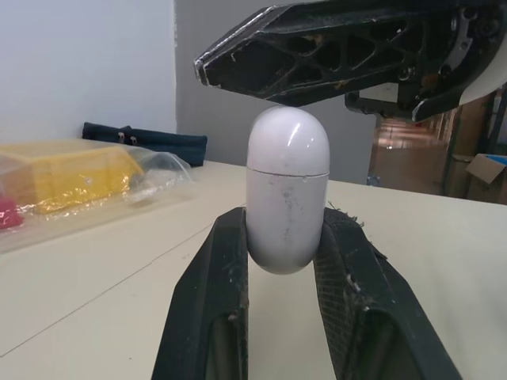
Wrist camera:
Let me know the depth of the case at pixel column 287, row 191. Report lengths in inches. 3.0 inches.
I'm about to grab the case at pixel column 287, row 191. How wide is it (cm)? 2.1 centimetres.
